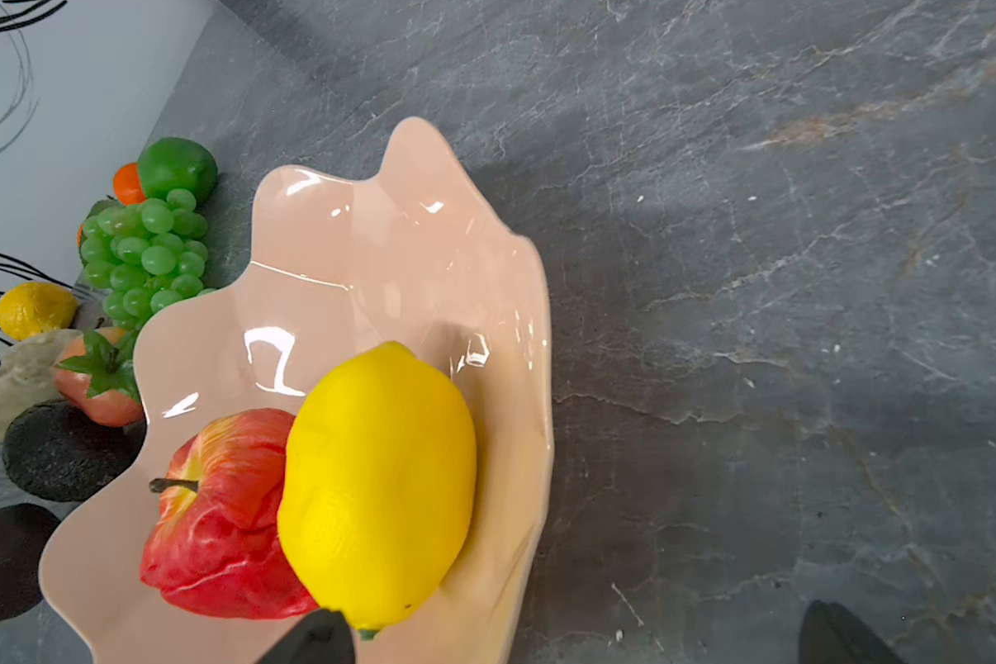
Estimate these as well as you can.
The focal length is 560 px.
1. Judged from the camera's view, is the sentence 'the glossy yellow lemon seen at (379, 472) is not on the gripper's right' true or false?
true
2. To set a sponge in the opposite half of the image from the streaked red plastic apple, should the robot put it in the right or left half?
right
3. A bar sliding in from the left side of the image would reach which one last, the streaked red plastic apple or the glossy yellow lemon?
the glossy yellow lemon
